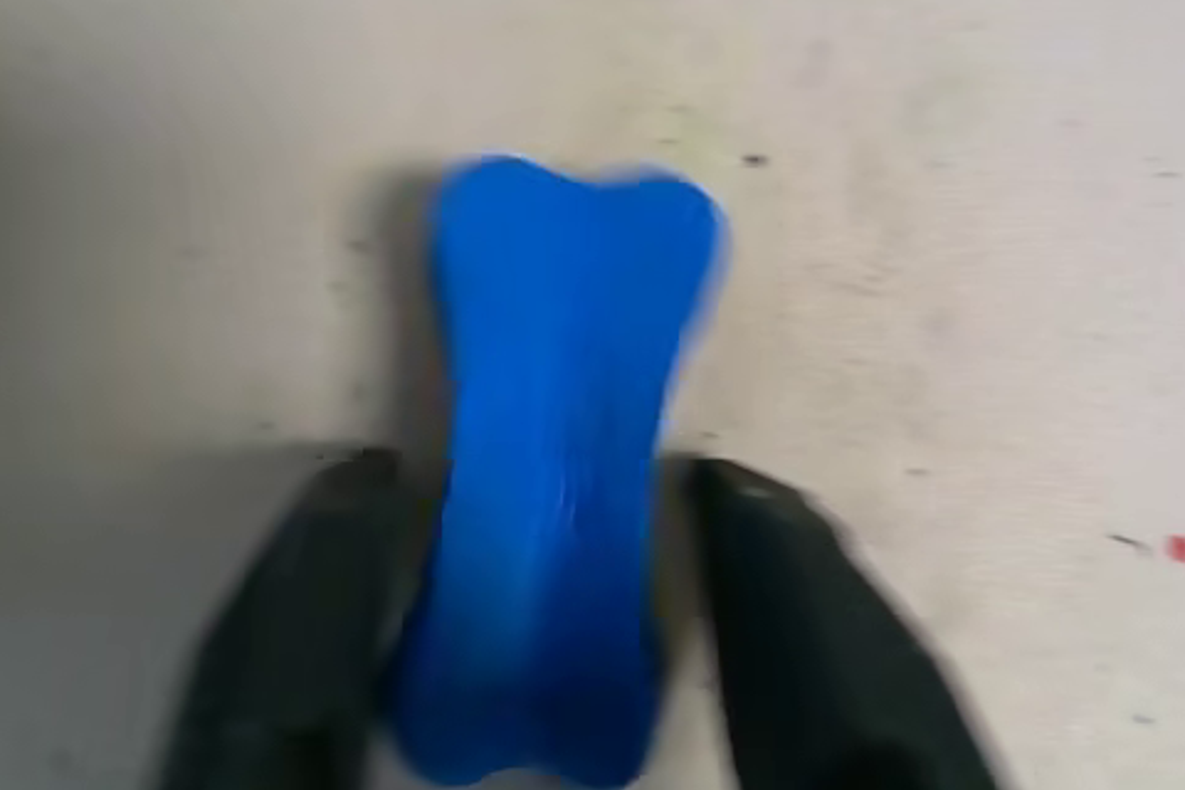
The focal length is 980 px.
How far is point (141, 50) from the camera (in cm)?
13.4
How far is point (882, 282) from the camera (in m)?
0.132
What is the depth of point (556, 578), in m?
0.105
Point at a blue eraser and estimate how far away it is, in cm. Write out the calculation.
Position in the image: (566, 282)
Opposite edges: (522, 767), (582, 183)
Apparent size = sqrt((582 - 522)**2 + (767 - 183)**2) = 587 px
Real size ~ 6.4 cm
Depth = focal length * real size / apparent size = 980 * 6.4 / 587 = 10.7 cm
